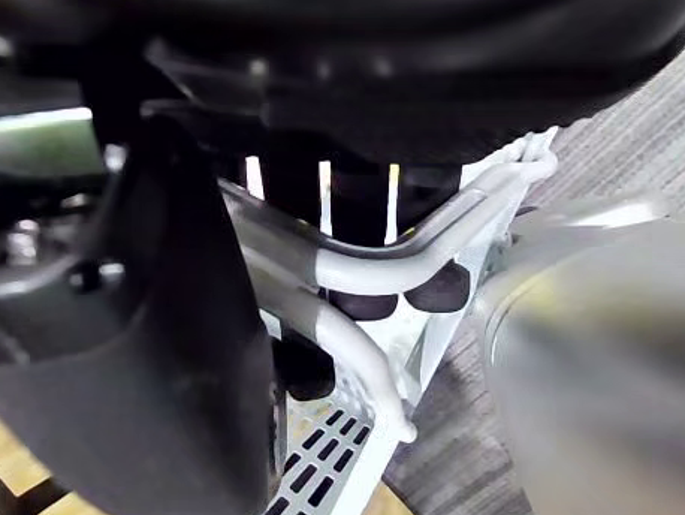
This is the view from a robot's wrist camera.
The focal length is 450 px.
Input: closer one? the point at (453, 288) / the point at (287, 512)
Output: point at (453, 288)
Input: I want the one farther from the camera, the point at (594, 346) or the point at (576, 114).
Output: point at (594, 346)
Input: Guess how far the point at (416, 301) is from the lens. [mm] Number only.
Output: 127
